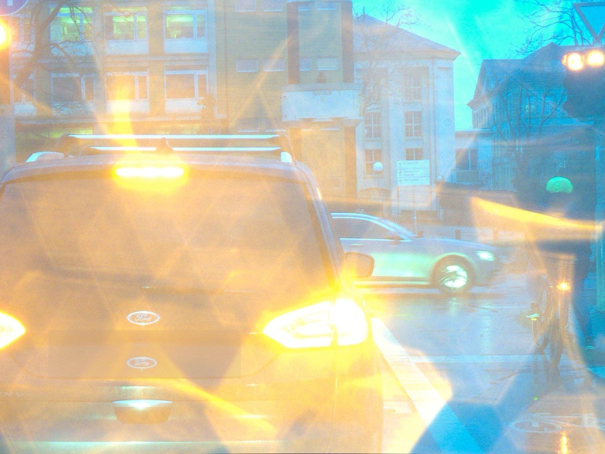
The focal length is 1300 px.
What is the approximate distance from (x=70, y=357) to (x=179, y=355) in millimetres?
394

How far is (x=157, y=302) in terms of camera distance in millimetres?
4742

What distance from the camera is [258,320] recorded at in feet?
15.6

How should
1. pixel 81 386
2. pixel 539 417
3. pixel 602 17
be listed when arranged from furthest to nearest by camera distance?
1. pixel 602 17
2. pixel 539 417
3. pixel 81 386

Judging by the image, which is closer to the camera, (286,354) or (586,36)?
(286,354)

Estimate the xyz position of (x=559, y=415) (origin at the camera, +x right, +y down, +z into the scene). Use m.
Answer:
(2.46, 1.79, 12.39)

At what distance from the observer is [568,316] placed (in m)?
12.4

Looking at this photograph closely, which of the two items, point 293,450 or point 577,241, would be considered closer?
point 293,450

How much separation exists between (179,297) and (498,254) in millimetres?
8204

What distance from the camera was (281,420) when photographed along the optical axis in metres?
4.68

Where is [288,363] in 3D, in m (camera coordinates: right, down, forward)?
(-0.05, 0.49, 4.72)

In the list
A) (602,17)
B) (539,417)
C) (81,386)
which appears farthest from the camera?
(602,17)

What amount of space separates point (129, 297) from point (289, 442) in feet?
2.56

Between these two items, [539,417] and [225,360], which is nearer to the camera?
[225,360]

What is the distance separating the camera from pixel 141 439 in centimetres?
467

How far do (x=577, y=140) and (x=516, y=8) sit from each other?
11.8ft

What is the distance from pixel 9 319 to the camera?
4687mm

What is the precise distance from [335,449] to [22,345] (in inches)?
47.9

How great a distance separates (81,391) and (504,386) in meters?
8.31

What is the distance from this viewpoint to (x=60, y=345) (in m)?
4.74

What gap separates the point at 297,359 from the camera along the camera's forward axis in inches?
188

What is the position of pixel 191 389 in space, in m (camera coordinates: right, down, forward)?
(-0.40, 0.58, 4.71)

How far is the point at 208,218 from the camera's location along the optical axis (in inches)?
189
